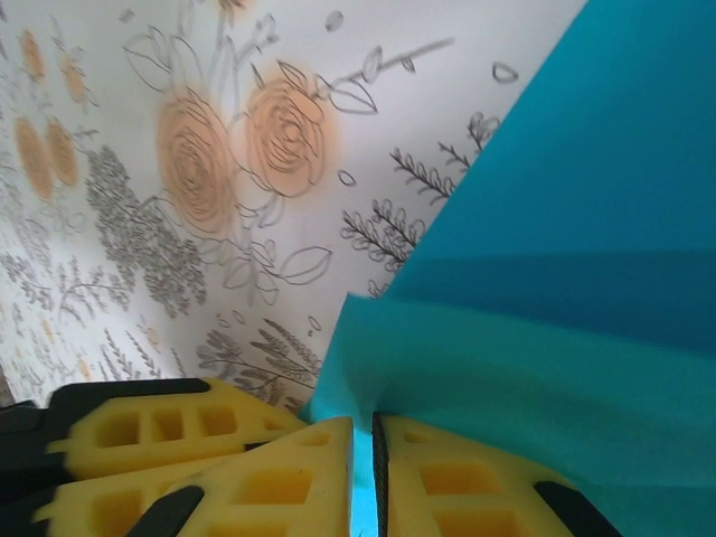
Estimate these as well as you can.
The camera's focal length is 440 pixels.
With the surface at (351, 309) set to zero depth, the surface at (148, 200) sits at 5.3 centimetres.
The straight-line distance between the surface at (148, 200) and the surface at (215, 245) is 3.9 centimetres.
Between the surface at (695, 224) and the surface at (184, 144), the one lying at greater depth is the surface at (184, 144).
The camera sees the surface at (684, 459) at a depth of 6.3 centimetres.
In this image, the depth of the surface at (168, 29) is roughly 11.6 centimetres.
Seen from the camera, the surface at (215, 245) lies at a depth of 13.3 centimetres.
